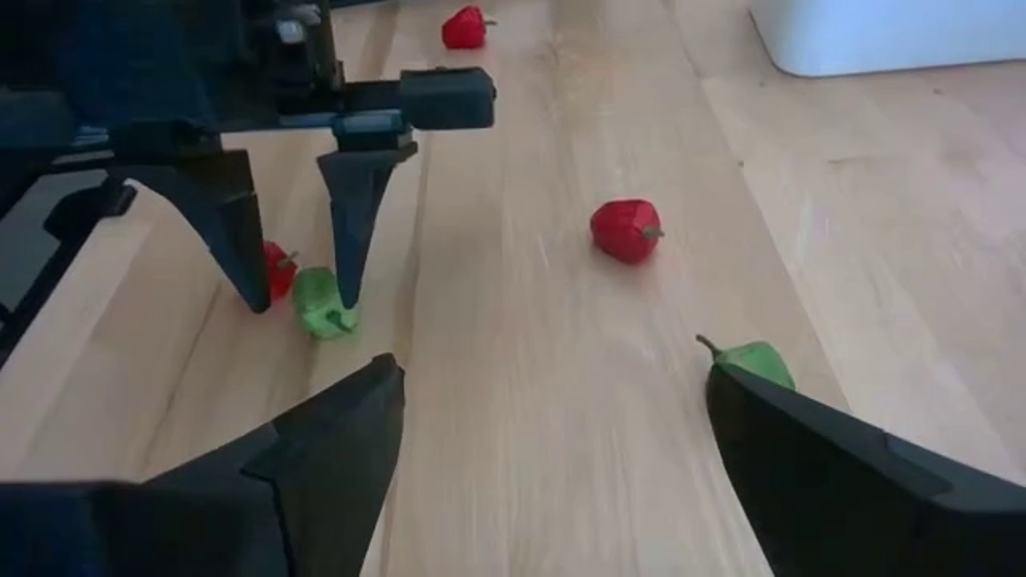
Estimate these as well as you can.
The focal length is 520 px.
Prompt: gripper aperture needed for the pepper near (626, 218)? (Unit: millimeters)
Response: 34 mm

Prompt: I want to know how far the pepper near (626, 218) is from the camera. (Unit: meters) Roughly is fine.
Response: 0.26 m

